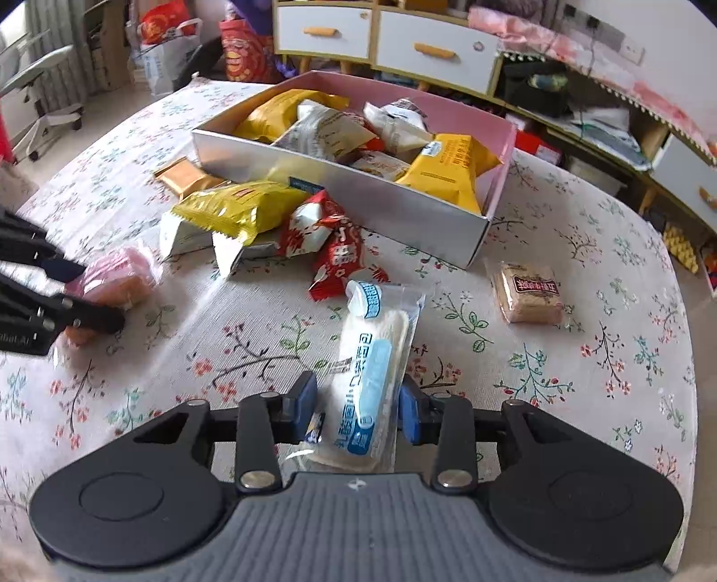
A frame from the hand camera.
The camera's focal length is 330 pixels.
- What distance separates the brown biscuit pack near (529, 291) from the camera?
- approx. 18.7cm
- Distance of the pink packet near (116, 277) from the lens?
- approx. 16.7cm
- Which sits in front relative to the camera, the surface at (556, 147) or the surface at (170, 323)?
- the surface at (170, 323)
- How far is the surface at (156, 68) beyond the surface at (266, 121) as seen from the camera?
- approx. 83.7cm
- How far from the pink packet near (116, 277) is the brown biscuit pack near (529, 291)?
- approx. 25.5cm
